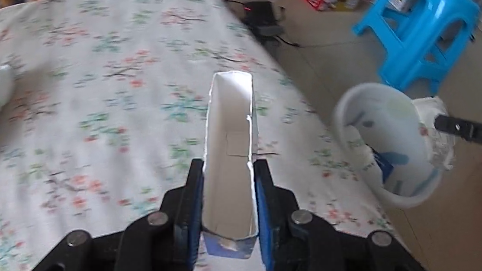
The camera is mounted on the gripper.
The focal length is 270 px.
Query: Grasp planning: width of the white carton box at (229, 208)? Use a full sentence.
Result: The estimated width of the white carton box at (229, 208) is 21 millimetres.
